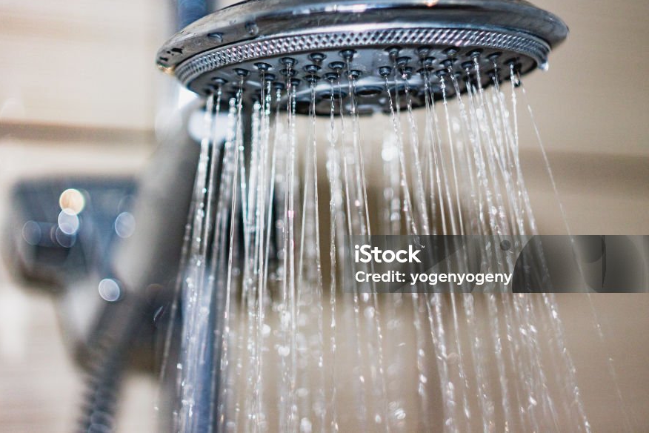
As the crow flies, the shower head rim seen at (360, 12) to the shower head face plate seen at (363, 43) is 1.0 cm.
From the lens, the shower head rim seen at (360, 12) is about 19.1 cm away.
